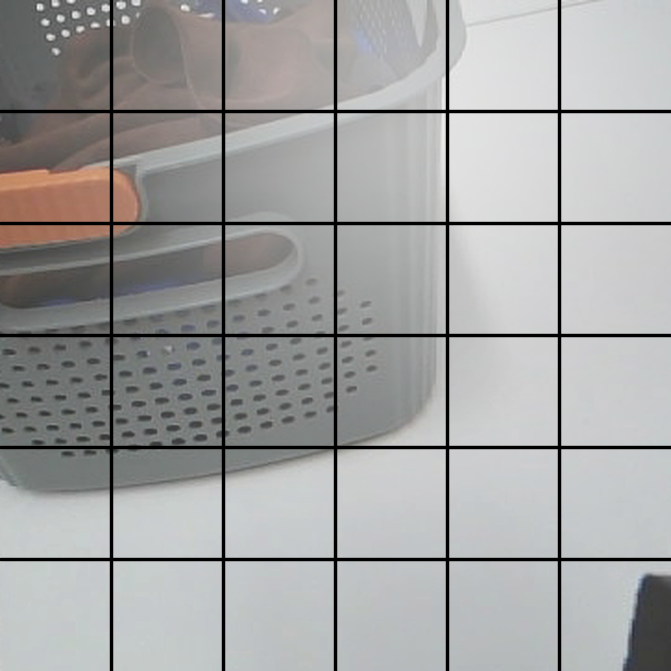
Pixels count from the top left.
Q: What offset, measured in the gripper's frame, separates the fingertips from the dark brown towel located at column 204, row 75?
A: Left 1.8 inches, up 2.5 inches, forward 14.3 inches
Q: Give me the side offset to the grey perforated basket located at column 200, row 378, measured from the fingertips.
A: Left 1.7 inches
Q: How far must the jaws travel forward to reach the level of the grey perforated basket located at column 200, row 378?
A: 10.4 inches
